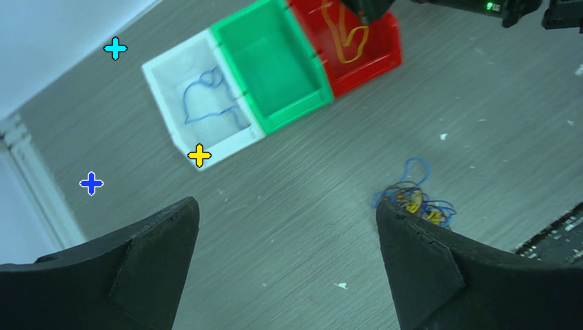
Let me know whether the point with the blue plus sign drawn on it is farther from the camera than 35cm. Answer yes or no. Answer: Yes
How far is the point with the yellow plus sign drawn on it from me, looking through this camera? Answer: 46.0cm
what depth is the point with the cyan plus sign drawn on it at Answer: 55.9cm
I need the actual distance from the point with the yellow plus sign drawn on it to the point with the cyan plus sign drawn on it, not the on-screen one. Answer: 29.9cm
